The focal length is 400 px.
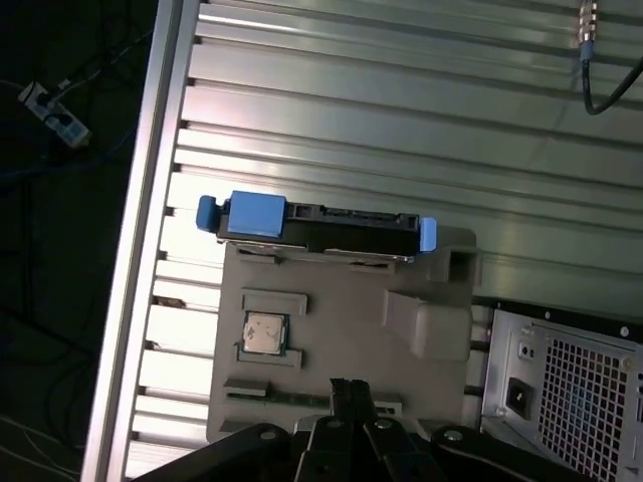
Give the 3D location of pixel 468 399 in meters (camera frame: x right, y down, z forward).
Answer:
(0.130, 0.135, 0.348)

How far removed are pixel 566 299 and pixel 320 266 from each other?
0.731ft

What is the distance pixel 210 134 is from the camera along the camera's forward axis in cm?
35.4

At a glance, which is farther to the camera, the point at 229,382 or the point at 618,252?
the point at 618,252

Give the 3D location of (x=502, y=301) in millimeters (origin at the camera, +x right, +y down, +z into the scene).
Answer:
(152, 46, 332)

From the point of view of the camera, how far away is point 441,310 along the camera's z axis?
0.680 ft

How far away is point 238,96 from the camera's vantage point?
0.355 metres

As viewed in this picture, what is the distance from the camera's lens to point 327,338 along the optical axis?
1.119 feet

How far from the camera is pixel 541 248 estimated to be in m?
0.355

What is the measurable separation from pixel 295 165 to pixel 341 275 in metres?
0.106

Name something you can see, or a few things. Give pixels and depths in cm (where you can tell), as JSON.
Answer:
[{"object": "processor chip", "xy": [267, 334], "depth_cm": 33.1}, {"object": "rail", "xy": [141, 250], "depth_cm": 35.0}, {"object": "disk", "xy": [323, 226], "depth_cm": 19.8}, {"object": "ribbed metal table", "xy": [402, 110], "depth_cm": 35.8}, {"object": "cable", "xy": [587, 84]}, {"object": "grey fixture", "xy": [343, 301], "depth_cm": 34.2}]

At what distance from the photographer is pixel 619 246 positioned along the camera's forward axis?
0.357m

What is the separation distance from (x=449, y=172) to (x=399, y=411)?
0.210 meters

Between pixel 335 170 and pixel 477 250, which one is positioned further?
pixel 335 170

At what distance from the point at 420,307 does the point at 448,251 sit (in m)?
0.111

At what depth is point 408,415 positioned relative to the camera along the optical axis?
1.116ft

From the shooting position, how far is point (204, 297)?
34.8cm

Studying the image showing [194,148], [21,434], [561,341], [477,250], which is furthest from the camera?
[21,434]
